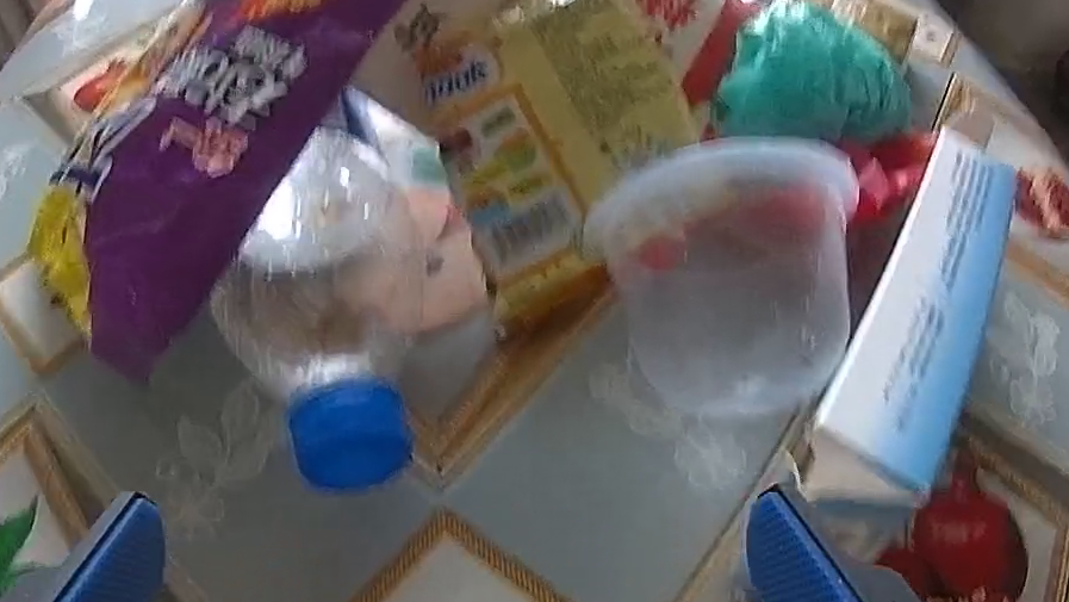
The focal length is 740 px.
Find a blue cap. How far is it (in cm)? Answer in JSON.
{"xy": [350, 433], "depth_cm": 17.5}
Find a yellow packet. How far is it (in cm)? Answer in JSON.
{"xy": [563, 94], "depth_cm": 23.5}
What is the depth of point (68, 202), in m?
0.230
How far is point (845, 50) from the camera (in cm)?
22.1
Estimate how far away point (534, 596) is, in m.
0.189
